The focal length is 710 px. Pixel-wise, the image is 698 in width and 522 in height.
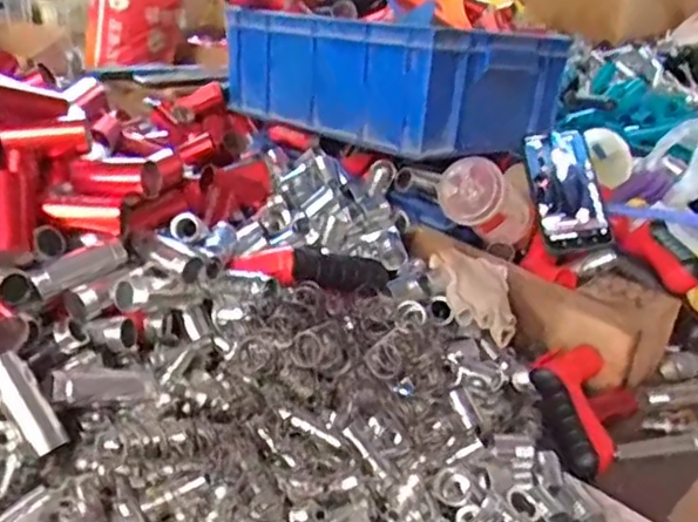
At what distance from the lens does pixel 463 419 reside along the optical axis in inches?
23.00

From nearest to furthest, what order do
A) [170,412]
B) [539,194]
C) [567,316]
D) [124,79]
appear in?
[170,412] → [567,316] → [539,194] → [124,79]

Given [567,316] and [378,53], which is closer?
[567,316]

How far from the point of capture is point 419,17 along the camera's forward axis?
75.1 centimetres

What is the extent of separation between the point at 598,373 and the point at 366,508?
1.033ft

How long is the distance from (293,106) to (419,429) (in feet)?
1.845

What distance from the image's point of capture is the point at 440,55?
78.5 centimetres

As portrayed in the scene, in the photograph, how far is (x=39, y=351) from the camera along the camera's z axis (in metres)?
0.516

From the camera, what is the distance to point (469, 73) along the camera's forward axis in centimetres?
80.1

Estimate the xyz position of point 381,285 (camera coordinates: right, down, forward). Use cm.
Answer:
(2.9, 2.2, 63.6)

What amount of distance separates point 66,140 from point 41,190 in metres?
0.043

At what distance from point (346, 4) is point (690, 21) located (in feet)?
4.212

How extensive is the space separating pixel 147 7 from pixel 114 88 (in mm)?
1666

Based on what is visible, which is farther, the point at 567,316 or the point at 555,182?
the point at 555,182

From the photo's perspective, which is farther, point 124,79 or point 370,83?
point 124,79

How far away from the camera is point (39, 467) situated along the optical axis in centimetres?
44.0

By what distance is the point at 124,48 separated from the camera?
268.9 cm

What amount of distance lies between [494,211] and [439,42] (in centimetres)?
21.2

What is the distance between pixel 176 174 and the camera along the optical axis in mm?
625

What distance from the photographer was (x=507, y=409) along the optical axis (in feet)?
2.143

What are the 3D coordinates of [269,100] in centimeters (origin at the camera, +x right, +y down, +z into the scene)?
(-11.0, -22.2, 99.1)

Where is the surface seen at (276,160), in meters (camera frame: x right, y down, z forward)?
(-0.092, -0.128, 0.908)

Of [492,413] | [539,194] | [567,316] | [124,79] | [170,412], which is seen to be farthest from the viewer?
[124,79]
